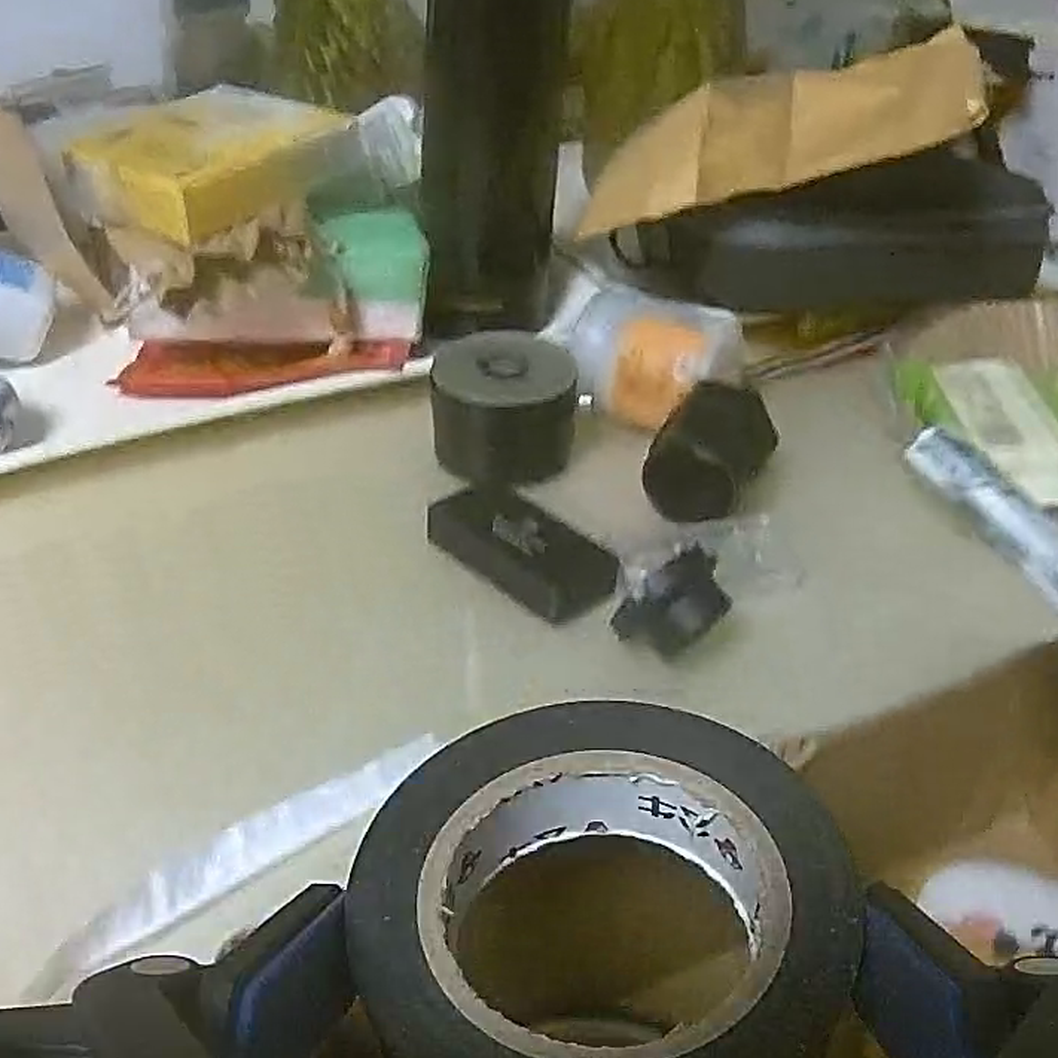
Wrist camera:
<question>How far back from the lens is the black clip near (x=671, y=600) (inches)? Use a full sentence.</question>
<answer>Looking through the camera, the black clip near (x=671, y=600) is about 13.5 in away.</answer>
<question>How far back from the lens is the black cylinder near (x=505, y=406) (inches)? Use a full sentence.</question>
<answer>Looking through the camera, the black cylinder near (x=505, y=406) is about 16.1 in away.</answer>
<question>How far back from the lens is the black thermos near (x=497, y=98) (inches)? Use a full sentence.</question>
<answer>Looking through the camera, the black thermos near (x=497, y=98) is about 17.5 in away.</answer>
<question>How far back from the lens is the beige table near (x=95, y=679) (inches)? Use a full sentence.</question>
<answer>Looking through the camera, the beige table near (x=95, y=679) is about 13.2 in away.</answer>
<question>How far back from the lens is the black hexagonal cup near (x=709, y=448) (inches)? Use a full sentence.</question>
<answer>Looking through the camera, the black hexagonal cup near (x=709, y=448) is about 15.7 in away.</answer>
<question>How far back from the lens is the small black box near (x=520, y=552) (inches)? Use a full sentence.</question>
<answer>Looking through the camera, the small black box near (x=520, y=552) is about 14.8 in away.</answer>
